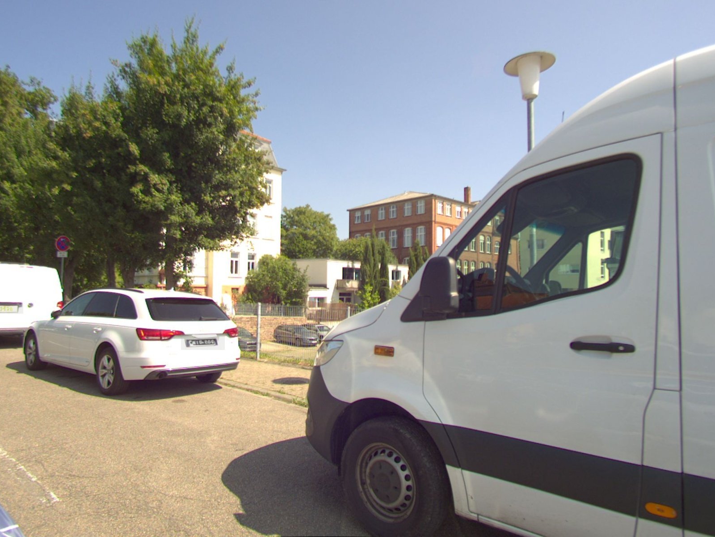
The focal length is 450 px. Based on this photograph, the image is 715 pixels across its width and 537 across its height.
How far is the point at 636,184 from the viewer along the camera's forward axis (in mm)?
2069

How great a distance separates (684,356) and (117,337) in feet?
19.7

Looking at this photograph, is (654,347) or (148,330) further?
(148,330)

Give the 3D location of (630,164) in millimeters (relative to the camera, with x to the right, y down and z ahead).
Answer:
(1210, -453, 2079)

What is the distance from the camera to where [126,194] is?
499 inches

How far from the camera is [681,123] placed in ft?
6.61

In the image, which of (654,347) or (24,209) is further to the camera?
(24,209)

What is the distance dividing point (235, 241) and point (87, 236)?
16.1 feet

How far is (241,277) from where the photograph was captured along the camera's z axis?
40698 mm

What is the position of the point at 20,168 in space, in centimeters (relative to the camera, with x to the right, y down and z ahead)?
(-1547, -444, 1939)

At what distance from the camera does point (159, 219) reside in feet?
39.4

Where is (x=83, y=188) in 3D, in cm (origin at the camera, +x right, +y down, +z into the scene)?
(-799, -226, 1243)

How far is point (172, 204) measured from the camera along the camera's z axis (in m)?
12.6

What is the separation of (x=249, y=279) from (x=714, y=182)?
4071cm

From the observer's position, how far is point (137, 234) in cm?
1347

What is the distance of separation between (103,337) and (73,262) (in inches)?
600

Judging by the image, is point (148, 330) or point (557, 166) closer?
point (557, 166)

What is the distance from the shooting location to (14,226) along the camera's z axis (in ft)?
65.1

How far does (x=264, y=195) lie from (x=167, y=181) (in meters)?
2.98

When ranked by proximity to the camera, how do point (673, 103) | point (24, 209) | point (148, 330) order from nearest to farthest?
point (673, 103)
point (148, 330)
point (24, 209)

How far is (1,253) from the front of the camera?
23353 millimetres

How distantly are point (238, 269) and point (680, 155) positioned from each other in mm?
40637

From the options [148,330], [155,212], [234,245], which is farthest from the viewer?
[234,245]
